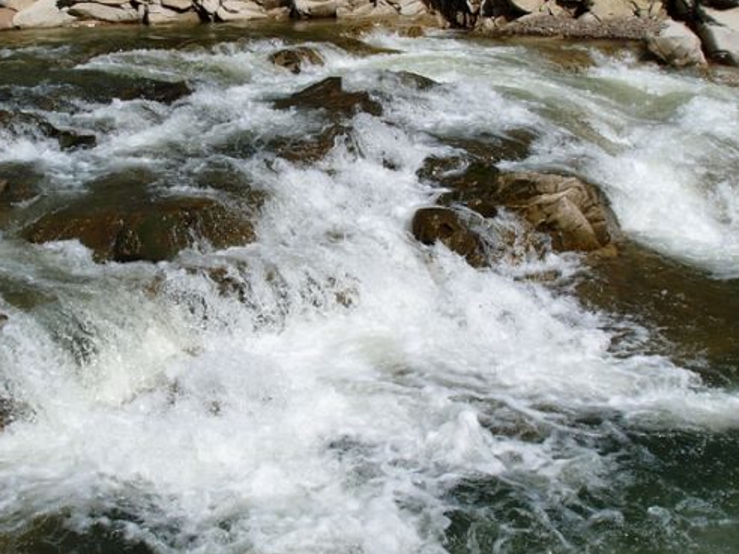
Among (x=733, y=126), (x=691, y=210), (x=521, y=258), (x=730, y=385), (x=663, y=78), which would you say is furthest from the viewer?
(x=663, y=78)

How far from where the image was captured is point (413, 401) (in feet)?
22.1

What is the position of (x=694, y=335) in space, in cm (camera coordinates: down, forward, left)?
(51, 783, -281)

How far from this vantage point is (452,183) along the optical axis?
981 centimetres

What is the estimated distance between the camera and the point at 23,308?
22.4 ft

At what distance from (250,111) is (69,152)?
2.57 meters

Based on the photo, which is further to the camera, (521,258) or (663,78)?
(663,78)

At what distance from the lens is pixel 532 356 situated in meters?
7.50

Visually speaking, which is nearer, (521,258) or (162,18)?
(521,258)

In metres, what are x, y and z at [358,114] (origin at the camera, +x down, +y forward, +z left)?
(-2.02, 10.86, 0.15)

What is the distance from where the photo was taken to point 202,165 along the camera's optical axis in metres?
9.79

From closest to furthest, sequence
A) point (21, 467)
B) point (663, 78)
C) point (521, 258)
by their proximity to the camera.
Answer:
point (21, 467) → point (521, 258) → point (663, 78)

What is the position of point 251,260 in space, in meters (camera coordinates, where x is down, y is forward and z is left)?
(-0.15, 7.84, 1.07)

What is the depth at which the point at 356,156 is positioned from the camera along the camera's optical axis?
33.3ft

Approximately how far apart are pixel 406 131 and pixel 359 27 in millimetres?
9173

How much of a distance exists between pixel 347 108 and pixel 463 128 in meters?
1.53

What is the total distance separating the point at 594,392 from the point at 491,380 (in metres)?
0.78

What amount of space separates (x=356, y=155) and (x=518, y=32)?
10.4 meters

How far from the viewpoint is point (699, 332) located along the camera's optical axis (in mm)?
7878

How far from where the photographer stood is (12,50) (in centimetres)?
1609

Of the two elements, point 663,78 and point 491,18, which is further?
point 491,18

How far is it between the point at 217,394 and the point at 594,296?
377cm

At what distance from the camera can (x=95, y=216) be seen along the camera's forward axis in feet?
27.2
